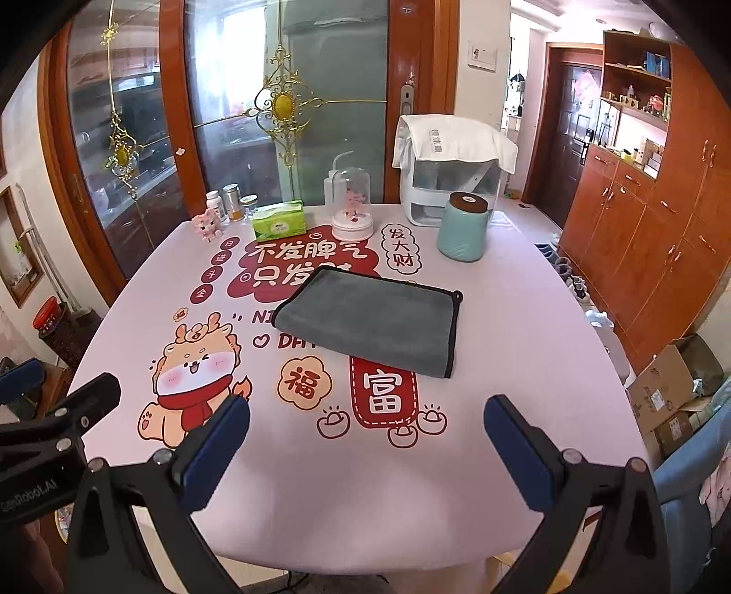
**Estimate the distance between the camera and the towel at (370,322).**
About 0.467m.

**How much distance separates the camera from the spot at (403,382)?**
Approximately 0.403m.

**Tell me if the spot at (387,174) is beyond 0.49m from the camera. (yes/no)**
yes

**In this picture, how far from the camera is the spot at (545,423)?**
Approximately 0.340m.

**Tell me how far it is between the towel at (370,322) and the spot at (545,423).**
~0.333m

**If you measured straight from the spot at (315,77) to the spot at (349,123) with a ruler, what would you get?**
I get 0.185m.

